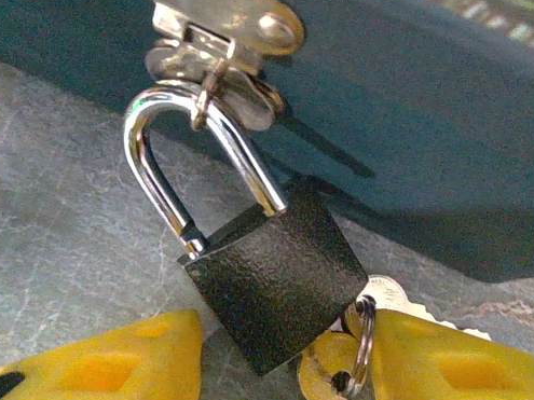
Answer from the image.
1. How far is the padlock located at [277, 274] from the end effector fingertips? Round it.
2 cm
